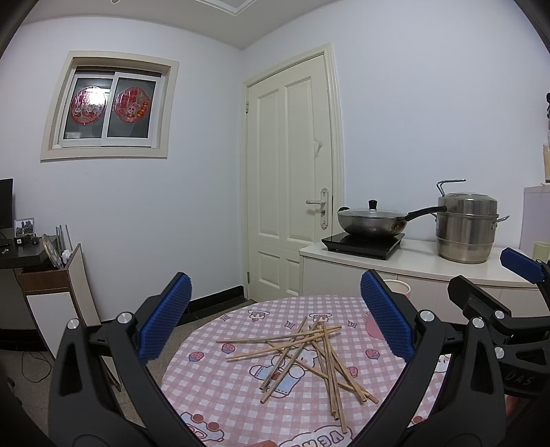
Query: In the actual world, pixel (396,232) is how far from pixel (285,170)?
Result: 37.4 inches
Query: In the actual world, pixel (233,379) is how far from pixel (284,82)?
Result: 68.7 inches
Query: In the actual world, pixel (319,364) is how far from pixel (206,59)?
Result: 85.5 inches
Query: For my depth test, please say which of pixel (319,364) and pixel (396,232) is the farther object.
Result: pixel (396,232)
Query: I want the one farther from the camera, pixel (283,394) or pixel (206,59).
Result: pixel (206,59)
